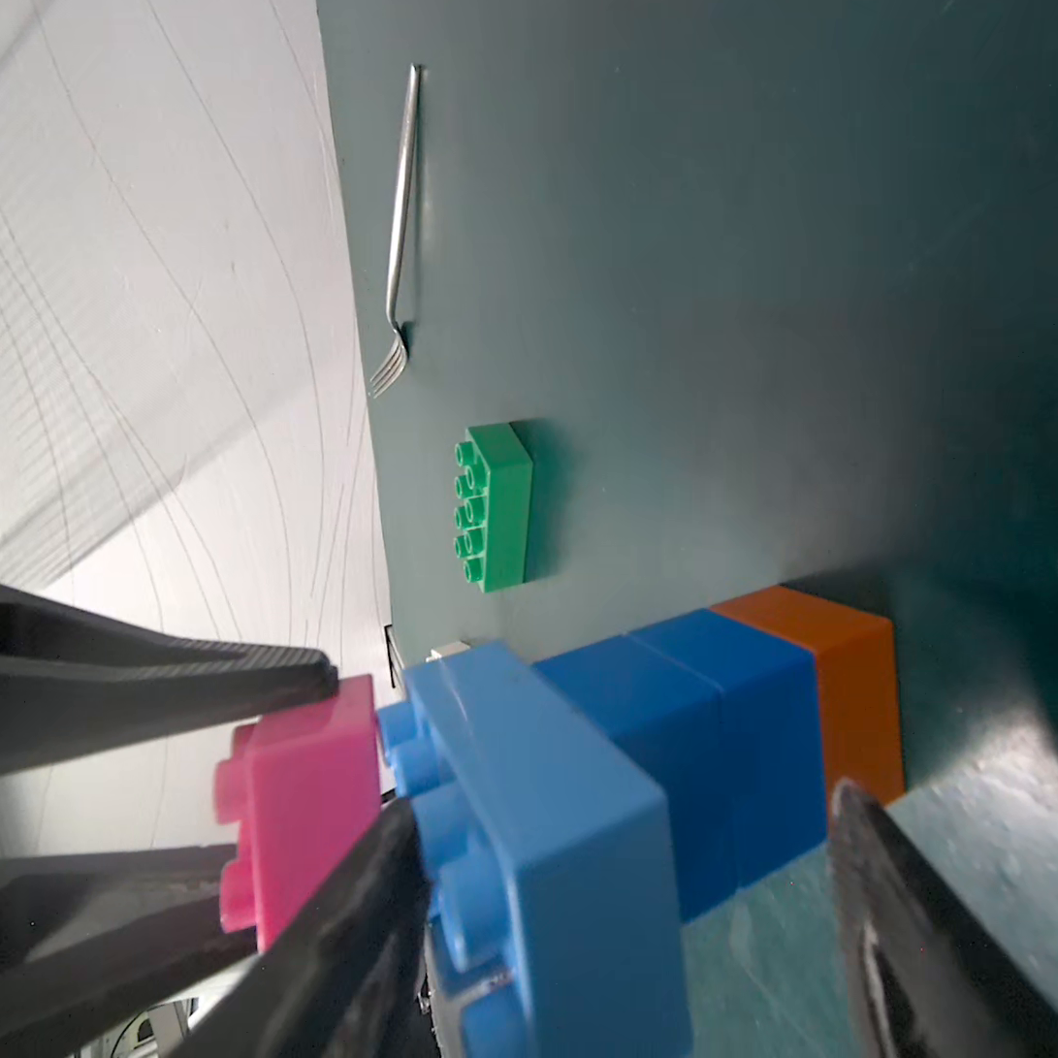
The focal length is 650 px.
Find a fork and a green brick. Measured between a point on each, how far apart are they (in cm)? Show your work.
Fork: at (396, 260), depth ≈ 43.6 cm
Green brick: at (493, 458), depth ≈ 26.7 cm
Gap across the image ≈ 15.7 cm
Depth gap = 43.6 − 26.7 = 16.9 cm
Total distance = √(gap across the image² + depth gap²) = √(15.7² + 16.9²) = 23.1 cm
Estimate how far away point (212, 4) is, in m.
0.625
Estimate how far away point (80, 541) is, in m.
0.691
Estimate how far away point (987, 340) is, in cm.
9.8
